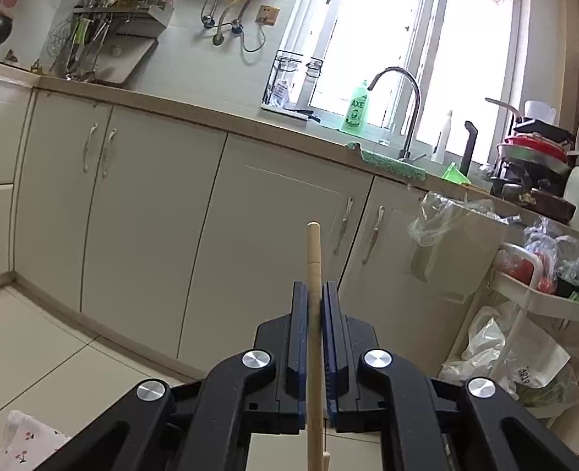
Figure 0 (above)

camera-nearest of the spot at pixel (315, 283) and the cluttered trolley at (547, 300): spot at pixel (315, 283)
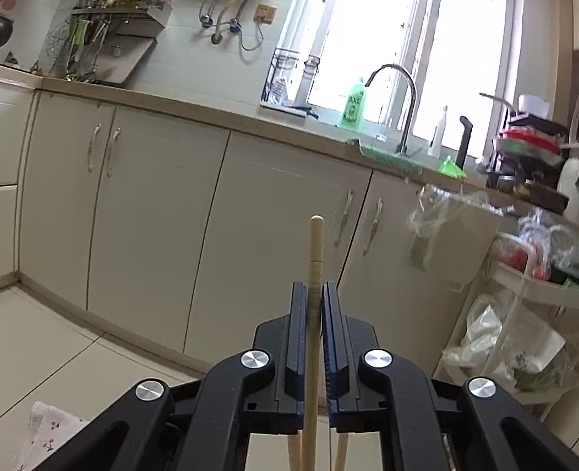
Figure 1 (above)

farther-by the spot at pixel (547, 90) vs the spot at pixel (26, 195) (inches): 9.3
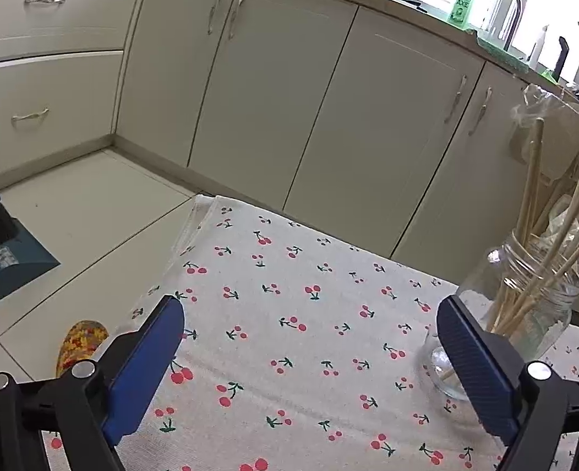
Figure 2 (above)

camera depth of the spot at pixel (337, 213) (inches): 41.1
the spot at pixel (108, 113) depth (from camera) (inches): 43.3
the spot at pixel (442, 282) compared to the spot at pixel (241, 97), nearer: spot at pixel (442, 282)
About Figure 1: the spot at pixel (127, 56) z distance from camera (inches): 49.5
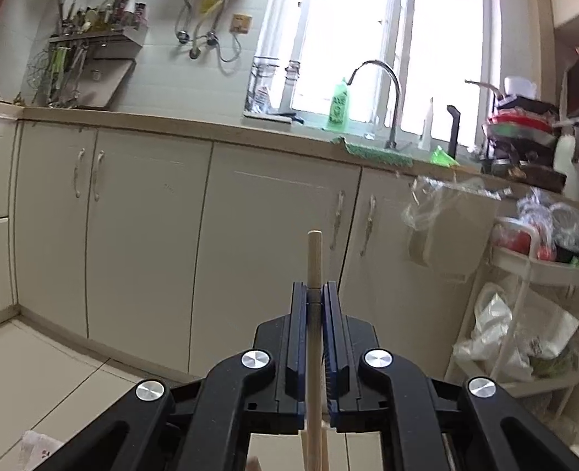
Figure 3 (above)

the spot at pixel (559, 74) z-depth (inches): 43.3
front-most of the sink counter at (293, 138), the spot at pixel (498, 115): sink counter at (293, 138)
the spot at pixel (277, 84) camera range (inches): 55.1
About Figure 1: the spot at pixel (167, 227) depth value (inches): 35.4
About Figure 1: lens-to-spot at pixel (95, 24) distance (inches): 45.4
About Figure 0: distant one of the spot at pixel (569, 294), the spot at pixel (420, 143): spot at pixel (420, 143)
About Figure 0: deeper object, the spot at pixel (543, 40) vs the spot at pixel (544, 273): spot at pixel (543, 40)
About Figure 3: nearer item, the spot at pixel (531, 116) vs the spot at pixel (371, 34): spot at pixel (531, 116)
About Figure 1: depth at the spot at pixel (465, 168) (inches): 51.7
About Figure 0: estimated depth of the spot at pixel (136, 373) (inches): 35.9
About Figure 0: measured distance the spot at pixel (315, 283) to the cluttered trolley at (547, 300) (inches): 25.8
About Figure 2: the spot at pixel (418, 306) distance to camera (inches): 11.7
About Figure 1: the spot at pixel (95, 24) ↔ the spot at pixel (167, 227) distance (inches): 44.4
